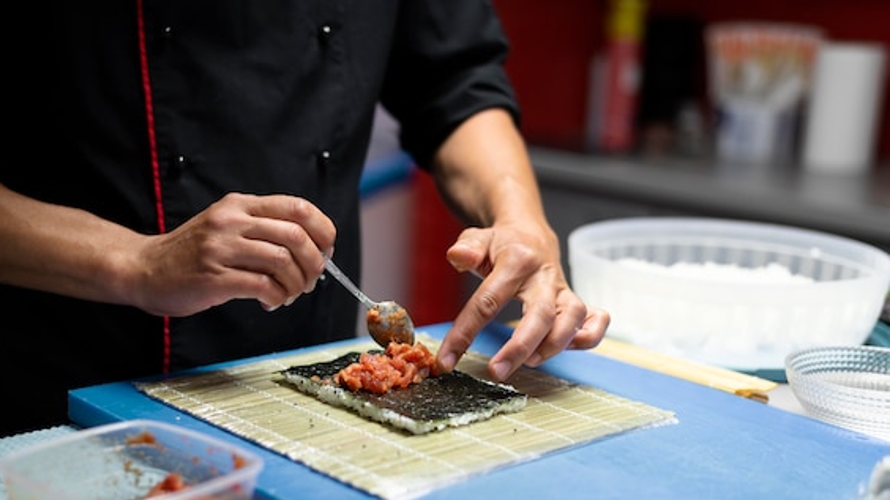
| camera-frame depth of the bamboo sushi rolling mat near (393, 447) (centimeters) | 107.0 |
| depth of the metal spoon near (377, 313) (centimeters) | 123.5 |
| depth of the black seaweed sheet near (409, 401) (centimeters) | 113.4 |
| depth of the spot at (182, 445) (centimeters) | 101.9 |
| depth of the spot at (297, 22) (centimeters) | 133.6 |
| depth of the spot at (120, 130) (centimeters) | 127.6 |
